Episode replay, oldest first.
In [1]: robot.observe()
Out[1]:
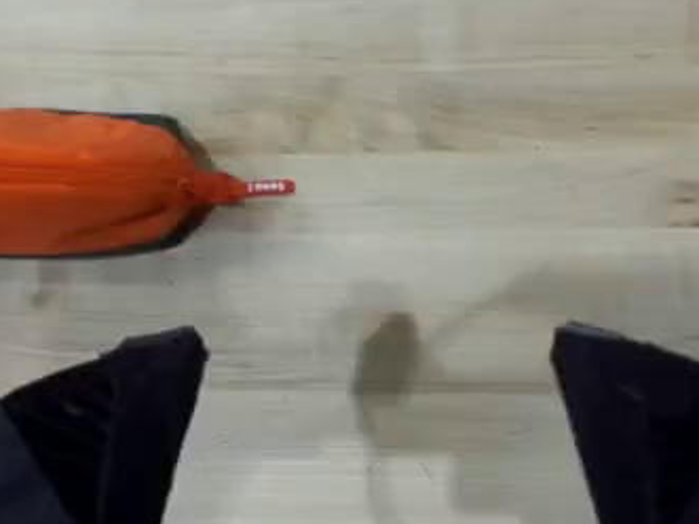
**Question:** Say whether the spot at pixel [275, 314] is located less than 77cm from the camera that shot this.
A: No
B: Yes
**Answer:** B

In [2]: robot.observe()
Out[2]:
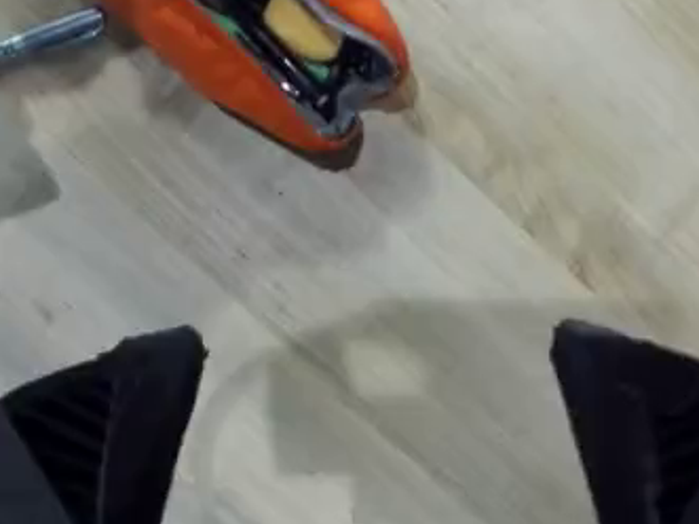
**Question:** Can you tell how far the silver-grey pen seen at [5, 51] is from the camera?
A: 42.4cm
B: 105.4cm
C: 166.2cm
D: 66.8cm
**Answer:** A

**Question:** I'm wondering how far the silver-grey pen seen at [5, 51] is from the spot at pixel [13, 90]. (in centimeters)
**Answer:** 2.0cm

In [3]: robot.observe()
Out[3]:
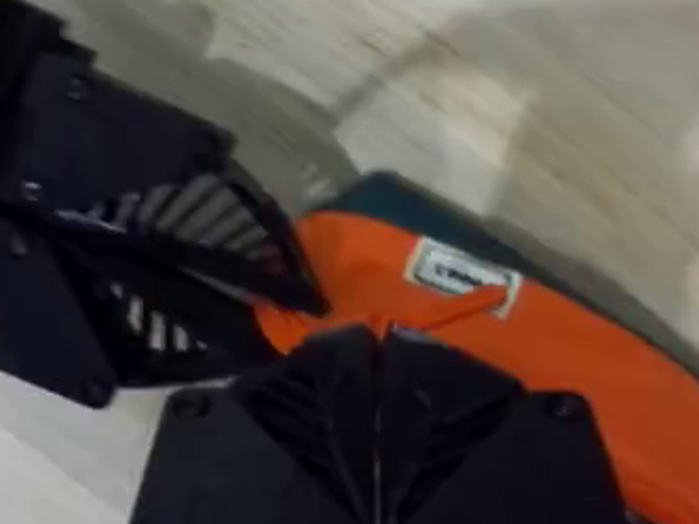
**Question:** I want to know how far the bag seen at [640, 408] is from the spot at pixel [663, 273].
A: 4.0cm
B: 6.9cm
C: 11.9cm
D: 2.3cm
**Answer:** B

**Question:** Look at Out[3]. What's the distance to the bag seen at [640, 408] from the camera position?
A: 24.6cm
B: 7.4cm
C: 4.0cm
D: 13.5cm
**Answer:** A

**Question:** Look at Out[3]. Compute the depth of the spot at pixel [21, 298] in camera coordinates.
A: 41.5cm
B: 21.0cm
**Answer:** B

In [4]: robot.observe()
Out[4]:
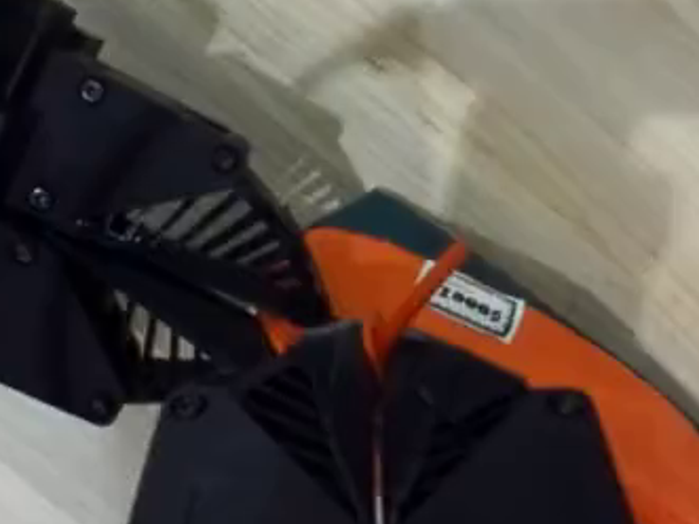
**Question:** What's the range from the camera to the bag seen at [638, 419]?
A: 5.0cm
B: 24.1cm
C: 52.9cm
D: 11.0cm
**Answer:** B

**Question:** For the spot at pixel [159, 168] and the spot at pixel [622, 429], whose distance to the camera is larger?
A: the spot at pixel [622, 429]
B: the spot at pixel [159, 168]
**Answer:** A

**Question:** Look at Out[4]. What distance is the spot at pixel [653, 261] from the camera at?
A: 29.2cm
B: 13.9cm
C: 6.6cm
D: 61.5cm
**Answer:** A

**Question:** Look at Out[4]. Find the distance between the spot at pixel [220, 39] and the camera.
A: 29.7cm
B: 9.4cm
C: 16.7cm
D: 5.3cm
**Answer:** A

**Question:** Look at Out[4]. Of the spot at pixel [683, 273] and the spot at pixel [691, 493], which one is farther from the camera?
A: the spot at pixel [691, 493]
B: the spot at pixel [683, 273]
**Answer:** B

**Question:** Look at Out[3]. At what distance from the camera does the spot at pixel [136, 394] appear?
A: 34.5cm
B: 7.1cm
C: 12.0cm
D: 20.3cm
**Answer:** A

